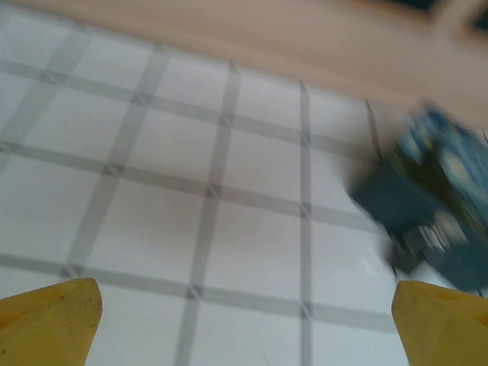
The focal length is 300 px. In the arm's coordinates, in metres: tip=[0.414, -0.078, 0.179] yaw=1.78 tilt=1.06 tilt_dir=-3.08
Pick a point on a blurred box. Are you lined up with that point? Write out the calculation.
Blurred box: at (427, 191)
Where the gripper would land, going straight down: (190, 345)
Gap right in the image ≈ 0.200 m
Gap up in the image ≈ 0.125 m
Image right, in the arm's axes = (cos(yaw), sin(yaw)) = (cos(1.78), sin(1.78)) = (-0.208, 0.978)
Image up, in the arm's axes = (-sin(yaw), cos(yaw)) = (-0.978, -0.208)
Move = gap right × image right + gap up × image up = 0.200 × (-0.208, 0.978) + 0.125 × (-0.978, -0.208) = (-0.164, 0.170) m
Goal = tip + move = (0.414, -0.078) + (-0.164, 0.170) = (0.250, 0.092) m
Length of the move = √((-0.164)² + 0.170²) = 0.236 m
Lined up (within 0.02 m)? 0.236 ≥ 0.02, so no
